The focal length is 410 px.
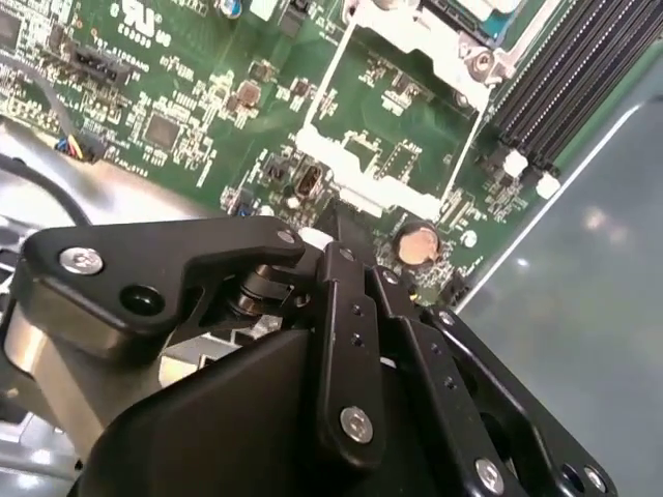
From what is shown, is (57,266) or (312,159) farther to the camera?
(312,159)

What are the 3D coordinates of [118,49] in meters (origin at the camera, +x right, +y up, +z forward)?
(-0.076, 0.071, 0.146)

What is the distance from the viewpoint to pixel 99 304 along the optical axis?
62 millimetres

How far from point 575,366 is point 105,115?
26.6 centimetres

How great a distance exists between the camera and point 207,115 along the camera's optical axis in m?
0.160

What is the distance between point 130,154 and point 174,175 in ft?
0.060

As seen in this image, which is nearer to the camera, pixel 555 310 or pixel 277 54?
pixel 277 54

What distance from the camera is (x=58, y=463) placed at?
129mm

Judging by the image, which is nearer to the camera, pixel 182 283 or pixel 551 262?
pixel 182 283

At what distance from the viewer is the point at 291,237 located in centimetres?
11.4

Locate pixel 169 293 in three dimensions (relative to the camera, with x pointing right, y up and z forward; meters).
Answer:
(-0.028, -0.008, 0.071)

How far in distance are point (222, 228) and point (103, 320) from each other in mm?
44

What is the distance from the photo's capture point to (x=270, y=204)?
181 millimetres

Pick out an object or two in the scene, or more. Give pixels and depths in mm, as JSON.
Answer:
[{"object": "green board", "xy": [186, 83], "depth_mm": 154}]

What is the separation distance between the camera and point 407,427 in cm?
7.8

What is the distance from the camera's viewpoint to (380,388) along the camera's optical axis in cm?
7.4

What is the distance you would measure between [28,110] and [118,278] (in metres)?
0.127

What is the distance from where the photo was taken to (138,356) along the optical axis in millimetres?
65
